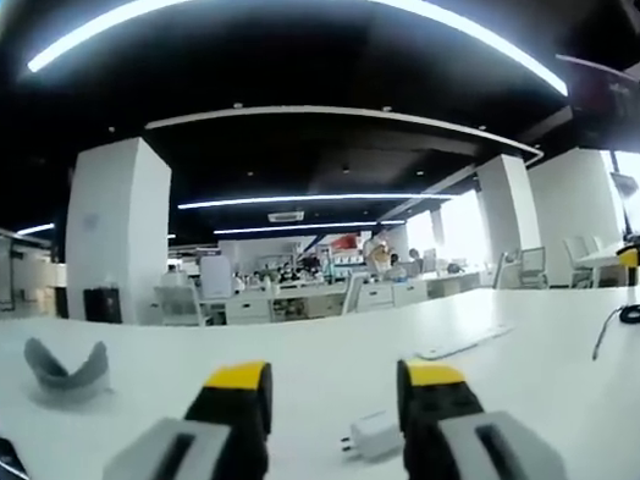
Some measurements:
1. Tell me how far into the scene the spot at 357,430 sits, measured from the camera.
0.6 ft
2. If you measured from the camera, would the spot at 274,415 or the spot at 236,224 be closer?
the spot at 274,415
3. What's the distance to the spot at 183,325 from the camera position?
6.9 ft
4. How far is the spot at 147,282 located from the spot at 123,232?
2.0 ft
